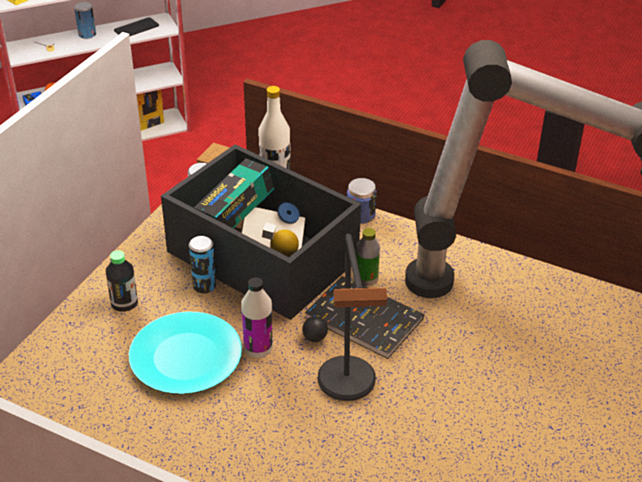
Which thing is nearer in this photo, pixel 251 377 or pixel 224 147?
pixel 251 377

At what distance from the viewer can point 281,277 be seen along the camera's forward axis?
235.8 cm

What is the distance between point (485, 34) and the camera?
4.963 m

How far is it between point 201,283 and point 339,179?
2.275ft

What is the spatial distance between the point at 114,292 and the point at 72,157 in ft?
1.605

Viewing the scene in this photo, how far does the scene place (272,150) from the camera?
2660 millimetres

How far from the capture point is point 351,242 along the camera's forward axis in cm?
206.1

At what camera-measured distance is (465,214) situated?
2875 mm

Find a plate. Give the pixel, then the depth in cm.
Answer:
(184, 352), 233.8 cm

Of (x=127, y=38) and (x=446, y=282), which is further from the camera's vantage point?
(x=127, y=38)

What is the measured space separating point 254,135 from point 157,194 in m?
1.067

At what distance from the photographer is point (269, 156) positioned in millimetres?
2674

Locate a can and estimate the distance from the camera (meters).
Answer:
(202,264), 2.423 meters

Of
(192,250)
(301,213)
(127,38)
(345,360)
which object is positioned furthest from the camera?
(127,38)

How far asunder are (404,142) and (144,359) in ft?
3.075

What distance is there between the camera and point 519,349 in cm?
235.6

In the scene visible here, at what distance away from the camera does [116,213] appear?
300.0cm

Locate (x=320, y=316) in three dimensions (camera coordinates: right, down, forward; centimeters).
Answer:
(-0.1, 16.7, 240.8)

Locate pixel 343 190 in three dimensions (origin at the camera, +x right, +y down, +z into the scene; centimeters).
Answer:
(6.2, -14.0, 303.0)
